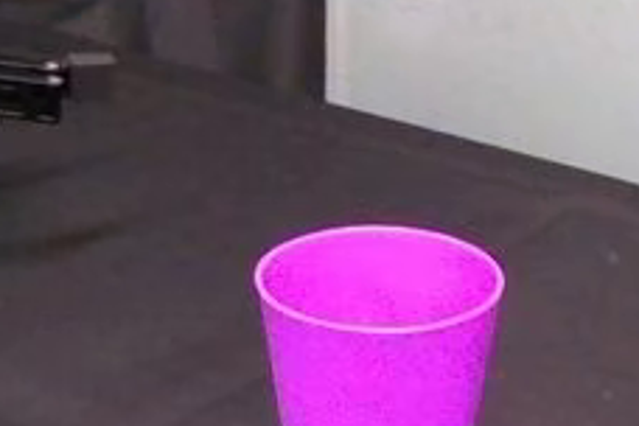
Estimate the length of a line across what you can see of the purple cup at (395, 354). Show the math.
Physical size ≈ 5.6 cm
Edge pixels: (273, 378), (491, 337)
Apparent size = √((491 - 273)² + (378 - 337)²) = 222 px
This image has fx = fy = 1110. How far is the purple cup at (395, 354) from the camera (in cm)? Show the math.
Depth = focal length · physical size / apparent size = 1110 · 5.6 / 222 = 28.0 cm
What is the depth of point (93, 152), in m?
0.614
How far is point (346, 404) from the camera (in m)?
0.271
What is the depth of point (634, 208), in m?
0.545
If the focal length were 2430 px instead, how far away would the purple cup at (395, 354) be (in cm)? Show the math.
Depth = focal length · physical size / apparent size = 2430 · 5.6 / 222 = 61.3 cm
